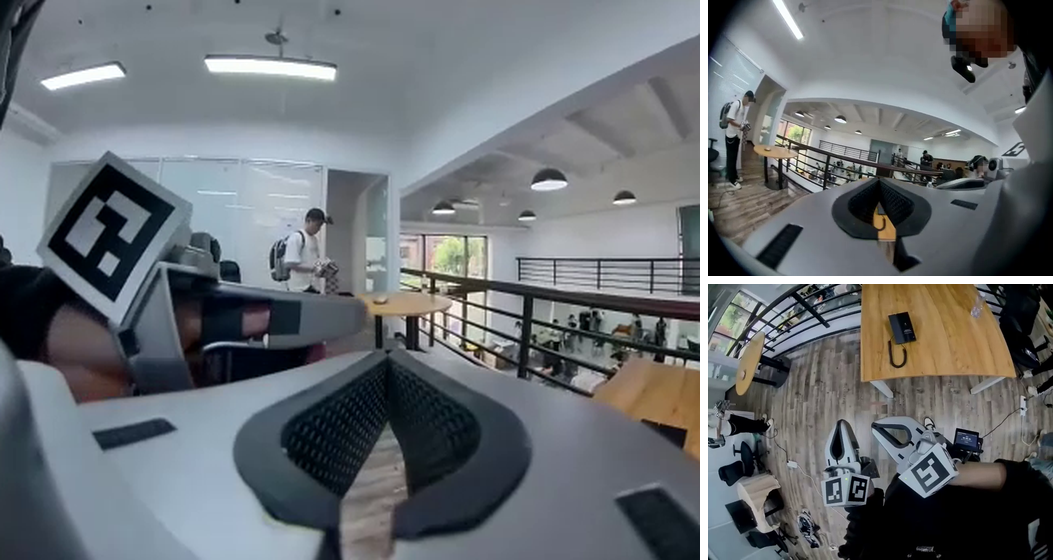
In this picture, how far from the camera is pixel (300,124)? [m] 2.82 m
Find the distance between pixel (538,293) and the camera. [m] 1.31 m
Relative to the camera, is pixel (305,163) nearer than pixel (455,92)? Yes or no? no
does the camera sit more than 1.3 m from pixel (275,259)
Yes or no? yes
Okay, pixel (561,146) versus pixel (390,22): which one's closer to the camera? pixel (390,22)
